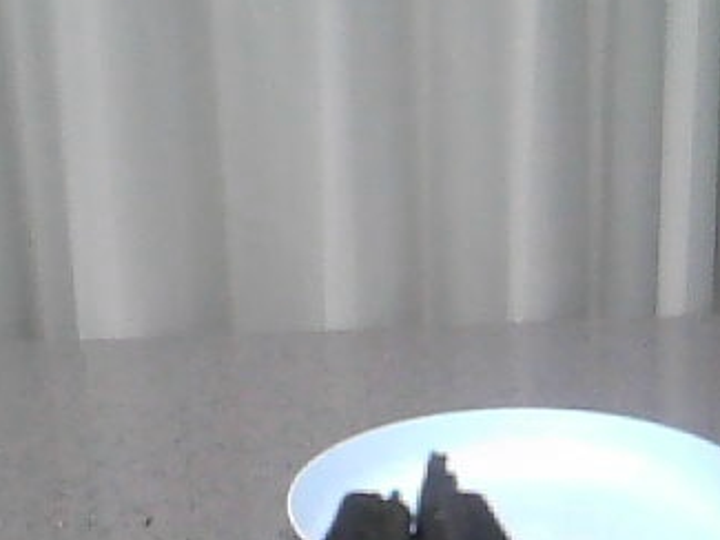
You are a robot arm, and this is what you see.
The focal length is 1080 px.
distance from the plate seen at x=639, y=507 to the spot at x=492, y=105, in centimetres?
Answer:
37.2 cm
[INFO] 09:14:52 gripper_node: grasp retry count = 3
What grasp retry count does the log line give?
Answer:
3 retries
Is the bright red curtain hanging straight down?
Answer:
The curtain is grey, not red, and it hangs straight down.
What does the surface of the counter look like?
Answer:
It is greyish-brown with small dark speckles.
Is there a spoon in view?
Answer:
No, there is no spoon in view.
